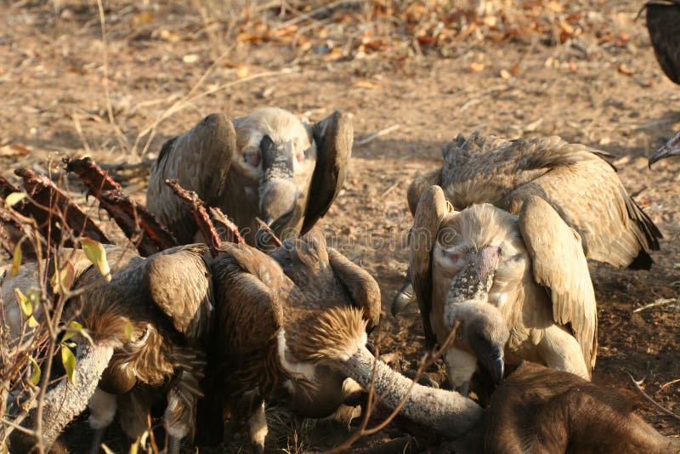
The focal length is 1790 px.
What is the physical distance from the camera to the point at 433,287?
995 cm

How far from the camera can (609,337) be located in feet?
37.3

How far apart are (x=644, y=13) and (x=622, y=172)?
8.17 m

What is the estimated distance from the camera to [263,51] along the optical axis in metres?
21.8

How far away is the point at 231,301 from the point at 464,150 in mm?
3721

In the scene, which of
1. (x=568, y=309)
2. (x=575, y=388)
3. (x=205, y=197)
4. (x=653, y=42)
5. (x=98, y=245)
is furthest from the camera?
(x=653, y=42)

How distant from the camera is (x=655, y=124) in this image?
57.0 ft

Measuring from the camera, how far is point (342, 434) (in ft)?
31.2

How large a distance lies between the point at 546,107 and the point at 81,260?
10.5 metres

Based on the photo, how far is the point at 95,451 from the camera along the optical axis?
8.71m

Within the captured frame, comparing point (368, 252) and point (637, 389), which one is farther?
point (368, 252)

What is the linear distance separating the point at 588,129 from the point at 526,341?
26.0 ft

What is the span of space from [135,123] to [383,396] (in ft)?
37.9

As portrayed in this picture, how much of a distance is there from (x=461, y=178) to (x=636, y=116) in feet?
23.4

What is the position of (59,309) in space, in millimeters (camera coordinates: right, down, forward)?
(-950, 277, 6066)

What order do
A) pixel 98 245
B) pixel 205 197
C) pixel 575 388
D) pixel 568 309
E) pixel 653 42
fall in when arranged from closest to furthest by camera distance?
pixel 98 245
pixel 575 388
pixel 568 309
pixel 205 197
pixel 653 42

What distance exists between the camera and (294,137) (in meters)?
12.4

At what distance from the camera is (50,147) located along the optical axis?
55.8 feet

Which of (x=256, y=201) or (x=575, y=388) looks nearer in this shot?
(x=575, y=388)

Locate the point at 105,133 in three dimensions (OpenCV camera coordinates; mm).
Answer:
(-2319, -922, 17766)

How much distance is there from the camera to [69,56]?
2186cm

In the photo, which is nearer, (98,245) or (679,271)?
(98,245)

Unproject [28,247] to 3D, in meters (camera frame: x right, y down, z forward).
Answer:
(-1.72, 0.11, 9.90)
